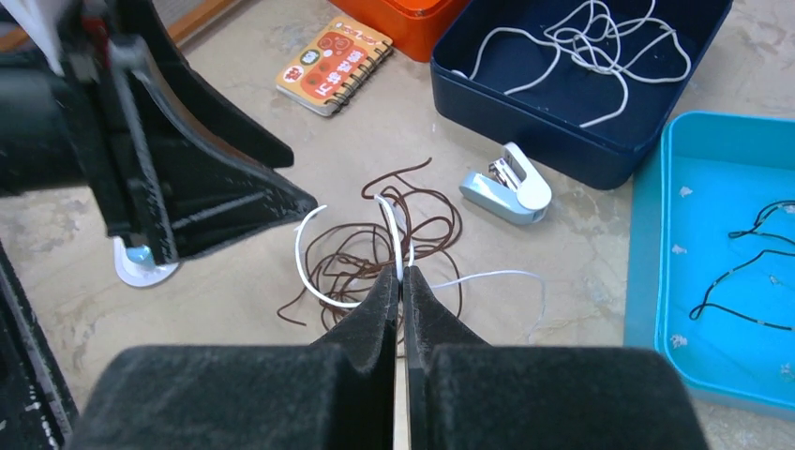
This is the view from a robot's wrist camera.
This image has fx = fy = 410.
> Suppose a robot labels objects in order along a horizontal pass, and the stapler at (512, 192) gets an earlier label than the spiral notebook. Did it start at the right or left?
right
> If the stapler stays put and the spiral notebook is nudged so they separate, which way is the spiral notebook nudged, right or left, as the camera sees it?
left
